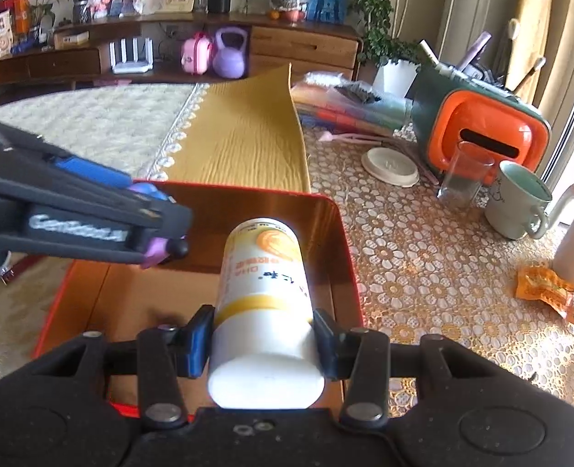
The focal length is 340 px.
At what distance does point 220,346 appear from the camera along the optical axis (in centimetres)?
10.6

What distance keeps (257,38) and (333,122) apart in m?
1.187

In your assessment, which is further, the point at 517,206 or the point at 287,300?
the point at 517,206

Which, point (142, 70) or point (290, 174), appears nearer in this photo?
point (290, 174)

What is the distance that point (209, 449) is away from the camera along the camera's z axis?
47 mm

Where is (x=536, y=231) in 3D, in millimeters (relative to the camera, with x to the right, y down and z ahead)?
(294, -2, 324)

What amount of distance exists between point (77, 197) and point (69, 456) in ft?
0.222

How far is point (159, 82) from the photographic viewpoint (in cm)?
157.8

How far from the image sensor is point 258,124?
49.7cm

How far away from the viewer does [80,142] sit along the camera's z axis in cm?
41.4

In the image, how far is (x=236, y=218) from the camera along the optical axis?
11.17 inches

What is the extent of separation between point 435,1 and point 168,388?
1.872m

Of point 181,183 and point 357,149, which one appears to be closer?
point 181,183

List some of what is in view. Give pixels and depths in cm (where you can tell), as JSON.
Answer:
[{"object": "toy", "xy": [155, 247]}, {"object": "glass", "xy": [462, 178]}, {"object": "wrapper", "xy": [551, 288], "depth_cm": 29.1}]

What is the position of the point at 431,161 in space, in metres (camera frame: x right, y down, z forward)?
(0.198, -0.097, 0.429)

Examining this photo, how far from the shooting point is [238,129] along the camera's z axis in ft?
1.571

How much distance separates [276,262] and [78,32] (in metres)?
2.117

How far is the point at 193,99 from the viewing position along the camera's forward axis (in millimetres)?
547
